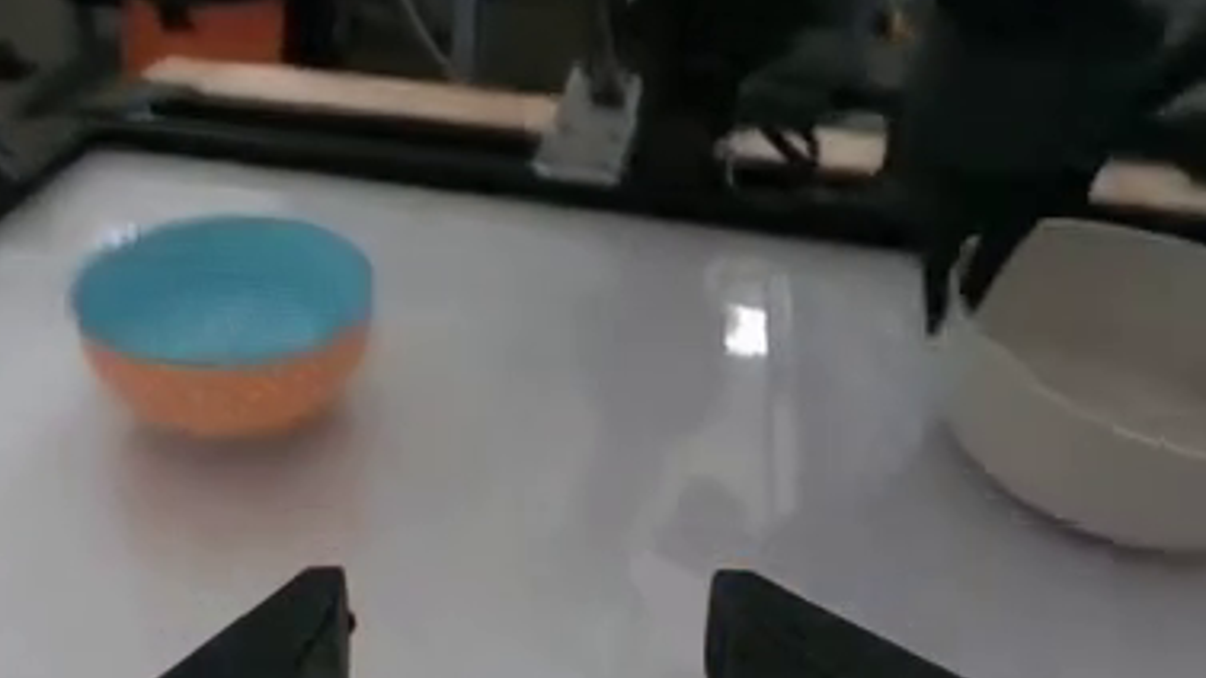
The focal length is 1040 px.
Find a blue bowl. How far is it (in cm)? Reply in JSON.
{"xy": [228, 324], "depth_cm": 47.1}
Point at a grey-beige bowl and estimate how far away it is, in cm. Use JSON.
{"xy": [1201, 388], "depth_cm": 46.2}
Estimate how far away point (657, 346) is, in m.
0.522
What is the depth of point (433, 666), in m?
0.353
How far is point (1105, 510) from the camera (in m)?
0.388
